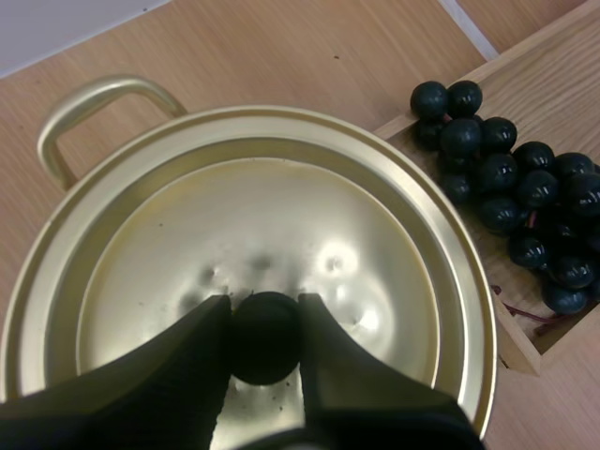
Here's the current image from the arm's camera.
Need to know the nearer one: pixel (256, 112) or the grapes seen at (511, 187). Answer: It's pixel (256, 112).
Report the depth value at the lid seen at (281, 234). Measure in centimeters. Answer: It's roughly 14.2 centimeters from the lens.
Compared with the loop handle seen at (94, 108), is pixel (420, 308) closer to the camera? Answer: No.
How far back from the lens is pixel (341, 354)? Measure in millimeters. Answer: 81 millimeters from the camera.
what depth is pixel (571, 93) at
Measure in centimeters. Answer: Approximately 25.3 centimeters.
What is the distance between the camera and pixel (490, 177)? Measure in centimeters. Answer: Around 18.8 centimeters.
